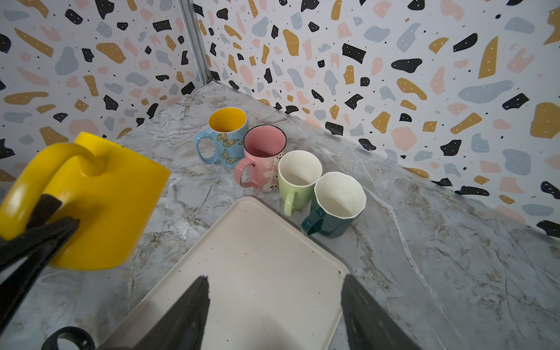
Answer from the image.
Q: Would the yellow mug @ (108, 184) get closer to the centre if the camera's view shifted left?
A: yes
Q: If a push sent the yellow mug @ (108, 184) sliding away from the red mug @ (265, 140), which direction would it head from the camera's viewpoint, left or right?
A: left
